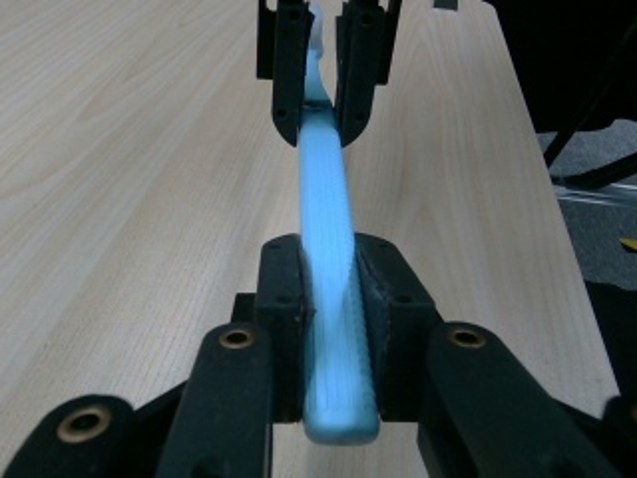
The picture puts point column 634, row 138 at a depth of 129.8cm.
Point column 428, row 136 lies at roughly 24.5cm from the camera.
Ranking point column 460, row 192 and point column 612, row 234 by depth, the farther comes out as point column 612, row 234.
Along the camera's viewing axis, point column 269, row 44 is 13.0cm out.
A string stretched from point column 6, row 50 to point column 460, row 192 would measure 32.6cm.
